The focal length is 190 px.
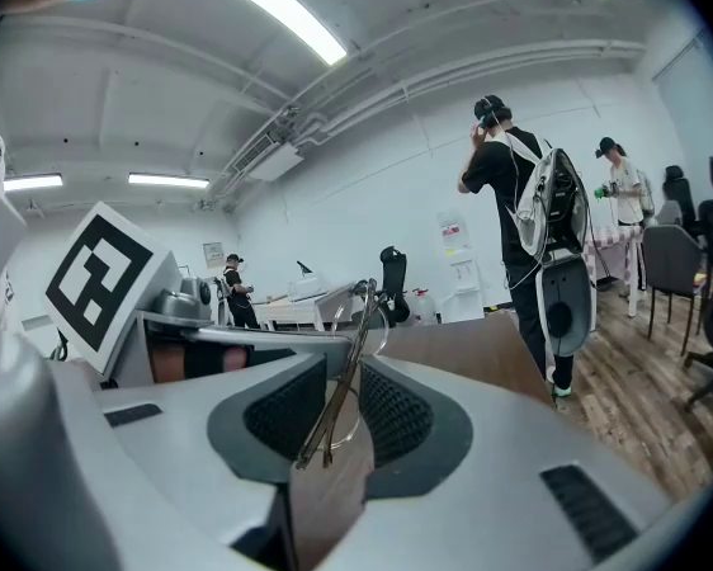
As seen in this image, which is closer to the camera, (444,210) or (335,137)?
(444,210)

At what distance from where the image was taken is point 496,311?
2.026 m

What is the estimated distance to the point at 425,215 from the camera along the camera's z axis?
2160 mm

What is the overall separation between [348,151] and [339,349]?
119.21 inches

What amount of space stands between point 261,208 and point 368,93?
2.840m

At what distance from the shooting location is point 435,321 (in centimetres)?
215.3

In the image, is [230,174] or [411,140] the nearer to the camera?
[411,140]

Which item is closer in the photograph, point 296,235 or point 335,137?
point 335,137

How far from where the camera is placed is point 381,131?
2.136m

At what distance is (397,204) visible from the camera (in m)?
2.287

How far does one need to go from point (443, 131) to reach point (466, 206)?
3.268 ft

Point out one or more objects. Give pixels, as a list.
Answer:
- glasses [345, 377]

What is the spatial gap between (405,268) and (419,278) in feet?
1.847

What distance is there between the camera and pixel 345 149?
7.903 feet

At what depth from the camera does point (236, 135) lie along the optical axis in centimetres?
212.2

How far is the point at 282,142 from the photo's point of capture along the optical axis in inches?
83.84

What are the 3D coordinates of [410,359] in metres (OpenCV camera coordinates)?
(0.160, 0.221, 0.552)

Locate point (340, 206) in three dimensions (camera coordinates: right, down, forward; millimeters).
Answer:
(-226, -1160, 2648)
